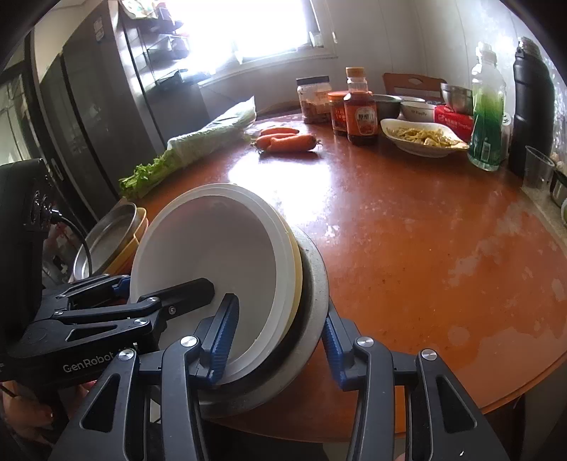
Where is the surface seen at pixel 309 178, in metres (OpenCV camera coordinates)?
(0.042, -0.091, 0.301)

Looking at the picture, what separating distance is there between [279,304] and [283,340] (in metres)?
0.018

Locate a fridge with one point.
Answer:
(92, 117)

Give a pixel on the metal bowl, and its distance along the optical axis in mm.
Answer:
[312, 284], 103 mm

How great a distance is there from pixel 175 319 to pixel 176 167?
16.61 inches

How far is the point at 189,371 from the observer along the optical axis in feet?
0.210

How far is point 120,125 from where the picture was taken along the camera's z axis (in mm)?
729

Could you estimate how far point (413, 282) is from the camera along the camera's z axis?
15.0 cm

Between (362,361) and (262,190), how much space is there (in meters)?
0.268

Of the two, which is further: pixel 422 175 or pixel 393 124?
pixel 393 124

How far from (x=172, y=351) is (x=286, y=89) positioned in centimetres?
148.4

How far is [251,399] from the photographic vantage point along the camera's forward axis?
0.077 m

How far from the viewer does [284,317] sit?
0.277ft

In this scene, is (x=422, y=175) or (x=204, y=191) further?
(x=422, y=175)

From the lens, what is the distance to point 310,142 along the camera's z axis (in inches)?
14.09

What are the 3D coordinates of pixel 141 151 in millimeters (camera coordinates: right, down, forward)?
(-667, -439, 832)

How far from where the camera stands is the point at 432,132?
31.2cm

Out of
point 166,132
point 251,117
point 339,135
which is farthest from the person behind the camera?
point 166,132

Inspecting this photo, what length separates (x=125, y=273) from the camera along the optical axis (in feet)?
0.697
